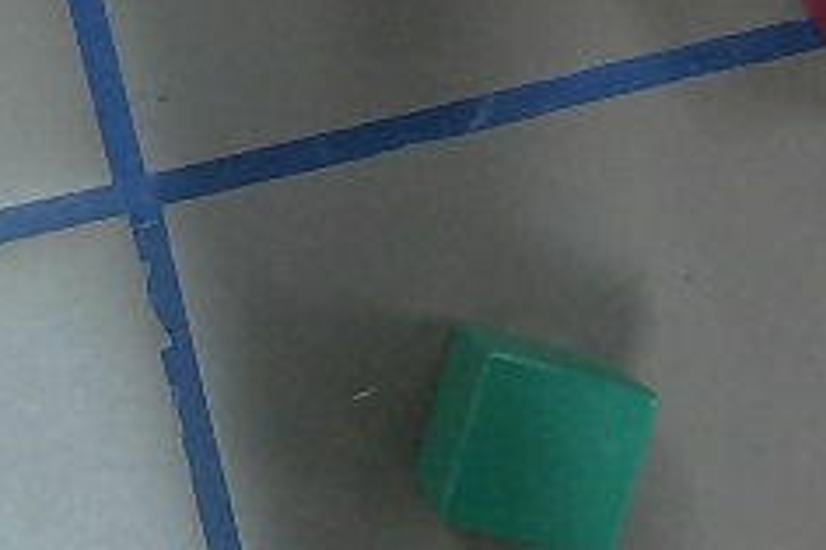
Input: How wide is the block seen at column 537, row 443 where the fingers would close on it? Tell me briefly.
Output: The width across the block seen at column 537, row 443 works out to 0.060 m.
